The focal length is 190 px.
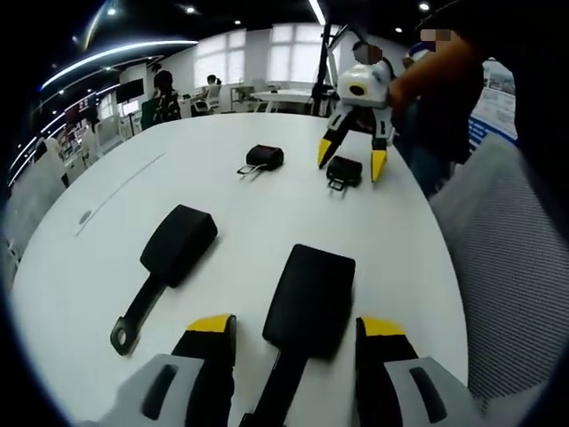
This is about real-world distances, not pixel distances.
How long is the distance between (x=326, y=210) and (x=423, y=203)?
175 mm

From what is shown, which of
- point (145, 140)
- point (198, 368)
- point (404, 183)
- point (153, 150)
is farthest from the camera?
point (145, 140)

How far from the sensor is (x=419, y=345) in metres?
0.107

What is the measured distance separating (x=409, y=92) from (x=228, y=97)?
4.386 meters

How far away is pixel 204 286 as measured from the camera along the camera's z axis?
141 mm

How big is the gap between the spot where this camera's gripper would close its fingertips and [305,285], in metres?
0.023

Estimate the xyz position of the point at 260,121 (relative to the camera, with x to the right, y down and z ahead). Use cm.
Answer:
(-11.1, -35.2, 53.5)

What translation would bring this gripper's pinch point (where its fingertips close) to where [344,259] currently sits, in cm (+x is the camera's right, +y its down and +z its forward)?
(3.2, -3.7, 1.5)

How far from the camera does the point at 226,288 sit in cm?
14.2

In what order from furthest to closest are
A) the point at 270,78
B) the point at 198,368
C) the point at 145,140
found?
the point at 270,78 > the point at 145,140 > the point at 198,368

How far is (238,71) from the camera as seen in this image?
2.851 metres

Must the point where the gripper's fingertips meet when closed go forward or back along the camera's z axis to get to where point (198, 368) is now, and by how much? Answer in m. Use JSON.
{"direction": "back", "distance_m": 0.062}

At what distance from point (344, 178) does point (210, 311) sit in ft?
0.766

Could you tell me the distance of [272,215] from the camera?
0.207 m

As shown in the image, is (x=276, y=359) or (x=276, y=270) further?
(x=276, y=270)

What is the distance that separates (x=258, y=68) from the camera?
279.5 centimetres

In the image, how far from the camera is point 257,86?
6.116 ft

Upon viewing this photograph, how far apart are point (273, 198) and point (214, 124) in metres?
0.505

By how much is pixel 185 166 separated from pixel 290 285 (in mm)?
310

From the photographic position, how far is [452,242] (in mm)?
196

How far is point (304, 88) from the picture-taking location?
295.2cm

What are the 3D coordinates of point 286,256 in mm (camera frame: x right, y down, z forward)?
(-7, 25, 169)

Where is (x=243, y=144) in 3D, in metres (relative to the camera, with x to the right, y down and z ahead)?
(-0.112, -0.184, 0.369)

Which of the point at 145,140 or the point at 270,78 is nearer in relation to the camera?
the point at 145,140

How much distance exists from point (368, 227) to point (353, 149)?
259 millimetres

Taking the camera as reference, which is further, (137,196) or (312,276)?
(137,196)

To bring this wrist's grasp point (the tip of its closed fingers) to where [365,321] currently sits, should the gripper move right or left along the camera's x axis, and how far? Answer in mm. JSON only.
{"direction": "right", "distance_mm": 38}
